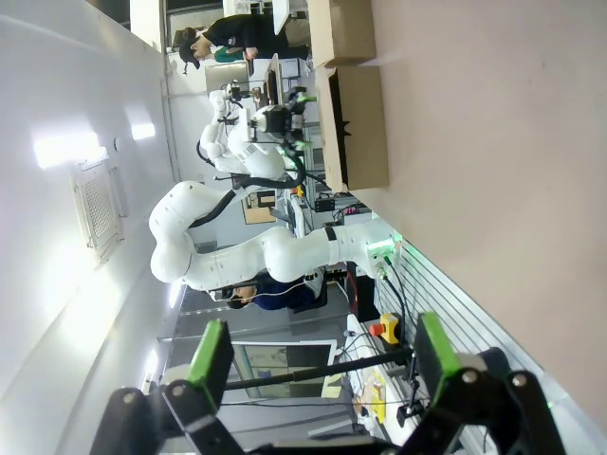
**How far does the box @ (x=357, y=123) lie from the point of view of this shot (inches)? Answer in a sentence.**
From the lens, the box @ (x=357, y=123) is about 24.9 inches away.

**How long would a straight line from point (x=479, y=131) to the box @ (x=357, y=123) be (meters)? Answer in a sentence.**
The box @ (x=357, y=123) lies at a distance from point (x=479, y=131) of about 0.314 meters.

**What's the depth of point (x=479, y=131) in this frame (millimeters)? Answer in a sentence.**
From the viewpoint of this photo, point (x=479, y=131) is 353 millimeters away.

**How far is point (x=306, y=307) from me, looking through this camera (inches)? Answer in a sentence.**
The range from the camera to point (x=306, y=307) is 124.9 inches.

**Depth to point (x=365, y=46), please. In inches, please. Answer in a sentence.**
Point (x=365, y=46) has a depth from the camera of 22.9 inches.

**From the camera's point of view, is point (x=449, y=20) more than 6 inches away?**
Yep

